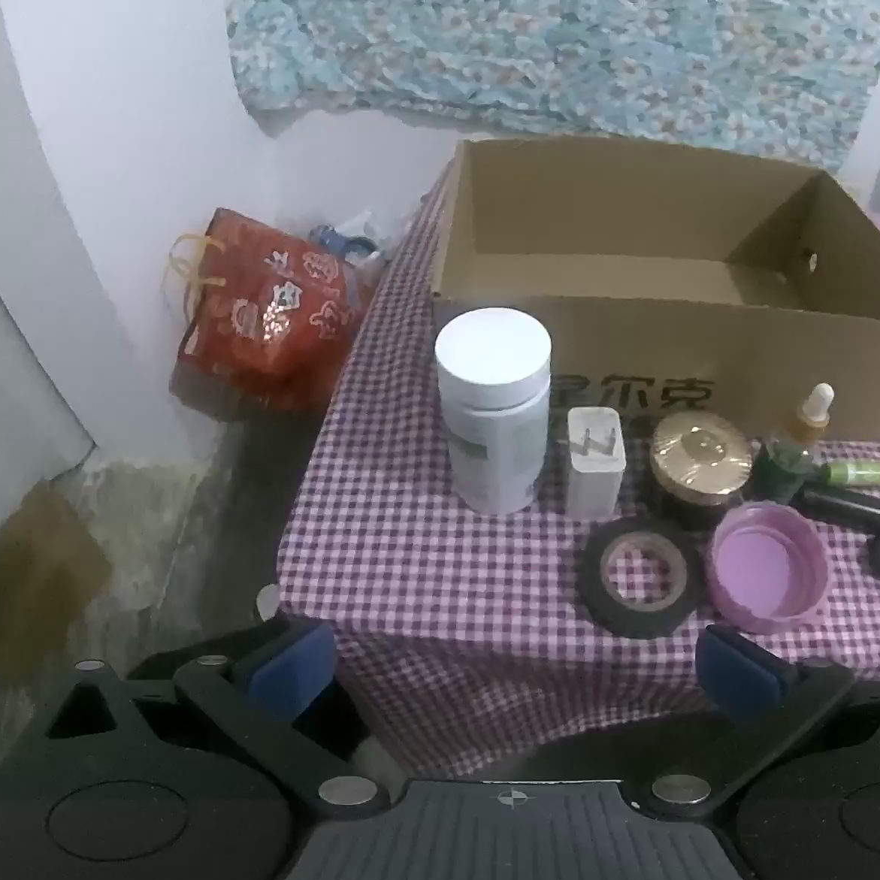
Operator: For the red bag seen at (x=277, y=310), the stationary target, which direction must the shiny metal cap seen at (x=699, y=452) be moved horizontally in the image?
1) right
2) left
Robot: 2)
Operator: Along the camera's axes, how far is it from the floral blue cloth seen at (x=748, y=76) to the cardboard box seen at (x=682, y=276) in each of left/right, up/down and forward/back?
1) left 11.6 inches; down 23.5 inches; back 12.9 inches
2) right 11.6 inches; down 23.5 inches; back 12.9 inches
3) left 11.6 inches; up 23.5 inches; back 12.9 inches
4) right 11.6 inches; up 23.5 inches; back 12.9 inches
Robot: 1)
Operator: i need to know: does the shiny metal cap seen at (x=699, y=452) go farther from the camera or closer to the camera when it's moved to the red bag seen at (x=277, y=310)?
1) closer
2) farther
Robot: 2)
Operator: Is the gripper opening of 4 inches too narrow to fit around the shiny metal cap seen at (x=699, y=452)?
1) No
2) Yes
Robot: 1)
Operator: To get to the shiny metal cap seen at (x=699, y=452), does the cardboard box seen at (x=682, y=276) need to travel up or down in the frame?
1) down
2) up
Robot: 1)
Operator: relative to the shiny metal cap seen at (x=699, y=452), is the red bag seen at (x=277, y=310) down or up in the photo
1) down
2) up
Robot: 2)
